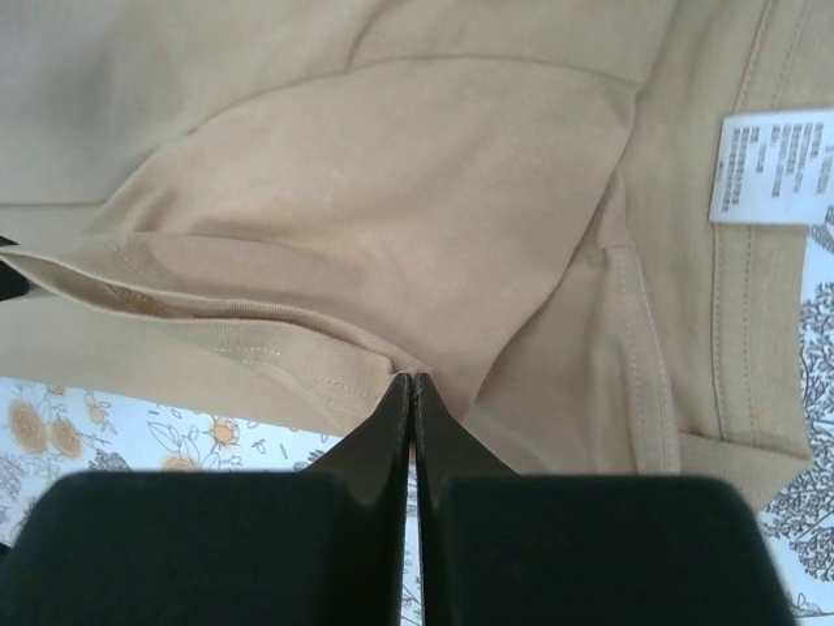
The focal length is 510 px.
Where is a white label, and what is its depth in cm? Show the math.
Pixel: (774, 155)
Endpoints: (772, 112), (772, 223)
Apparent span = 223 - 112 = 111 px
True span ≈ 3.1 cm
Distance from the camera = focal length * true span / apparent span = 510 * 3.1 / 111 = 14.2 cm
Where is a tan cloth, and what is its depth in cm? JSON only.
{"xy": [456, 189], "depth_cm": 18.4}
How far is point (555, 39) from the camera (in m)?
0.164
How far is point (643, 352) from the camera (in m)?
0.163
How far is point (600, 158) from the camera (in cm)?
16.8
